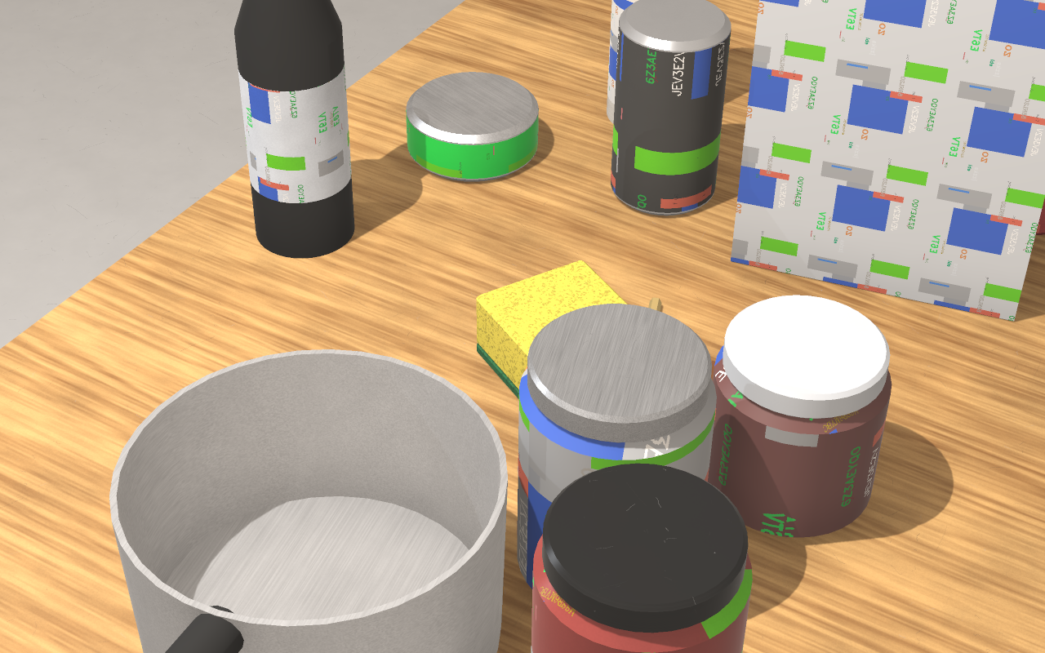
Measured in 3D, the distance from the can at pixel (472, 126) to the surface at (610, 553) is 490 mm.
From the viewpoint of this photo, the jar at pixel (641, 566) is 615 mm away.
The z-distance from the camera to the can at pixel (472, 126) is 1058 mm.
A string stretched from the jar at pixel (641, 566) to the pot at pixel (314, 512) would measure 266 mm.
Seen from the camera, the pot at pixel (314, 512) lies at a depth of 837 mm.
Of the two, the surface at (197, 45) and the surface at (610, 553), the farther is the surface at (197, 45).
